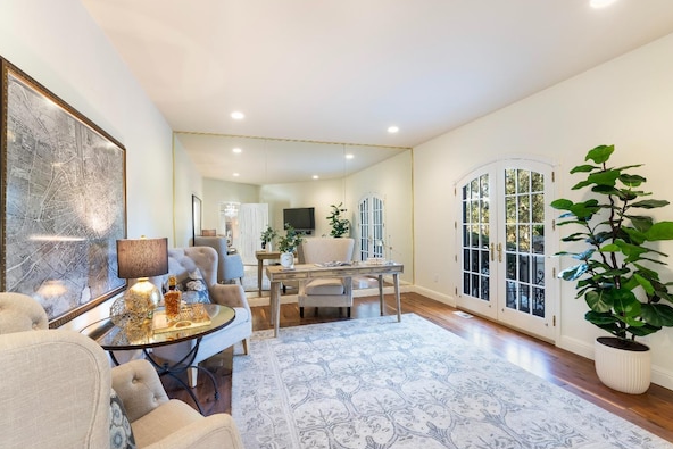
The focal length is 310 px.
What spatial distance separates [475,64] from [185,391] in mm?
3588

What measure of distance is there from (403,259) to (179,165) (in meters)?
4.02

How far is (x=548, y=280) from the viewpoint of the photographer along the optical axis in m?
3.29

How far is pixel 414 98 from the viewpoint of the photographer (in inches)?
135

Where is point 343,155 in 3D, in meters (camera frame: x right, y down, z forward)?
(0.13, -1.20, 5.38)

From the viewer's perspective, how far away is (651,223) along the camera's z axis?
7.55 feet

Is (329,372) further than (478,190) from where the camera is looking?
No

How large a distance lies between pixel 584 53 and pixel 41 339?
12.0 ft

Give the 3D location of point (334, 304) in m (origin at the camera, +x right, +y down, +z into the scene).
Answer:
(-0.02, 1.05, 4.12)

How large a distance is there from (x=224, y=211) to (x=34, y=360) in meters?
4.52

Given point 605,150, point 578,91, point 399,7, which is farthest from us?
point 578,91

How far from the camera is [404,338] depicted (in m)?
3.39

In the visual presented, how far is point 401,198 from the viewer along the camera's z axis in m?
5.68

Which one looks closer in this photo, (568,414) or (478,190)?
(568,414)

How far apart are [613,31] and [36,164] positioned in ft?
12.0

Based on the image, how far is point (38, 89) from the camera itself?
1.42 meters

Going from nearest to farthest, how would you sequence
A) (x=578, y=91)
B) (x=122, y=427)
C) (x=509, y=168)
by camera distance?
(x=122, y=427)
(x=578, y=91)
(x=509, y=168)

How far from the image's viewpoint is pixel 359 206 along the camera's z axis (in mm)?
5536

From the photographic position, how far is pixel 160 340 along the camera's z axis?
1677 millimetres

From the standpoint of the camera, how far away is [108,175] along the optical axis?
2177 mm

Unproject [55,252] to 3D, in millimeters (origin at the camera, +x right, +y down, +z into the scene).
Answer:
(-1368, 138, 1541)

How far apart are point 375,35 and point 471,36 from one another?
713 millimetres

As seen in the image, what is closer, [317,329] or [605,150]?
[605,150]
